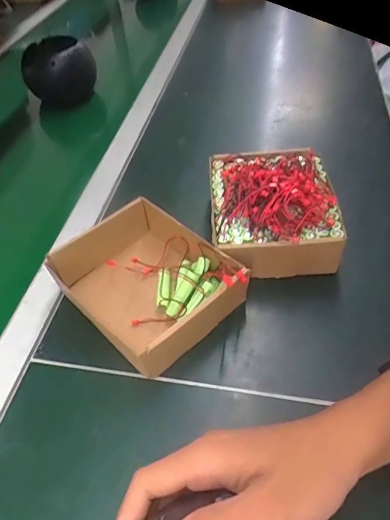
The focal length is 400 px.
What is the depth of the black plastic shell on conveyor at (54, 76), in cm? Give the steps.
Edge pixels: (21, 71), (96, 71)
Physical size ≈ 14.3 cm
Apparent size = 96 − 21 = 75 px
Distance from the camera = focal length × physical size ÷ apparent size = 400 × 14.3 ÷ 75 = 76.3 cm
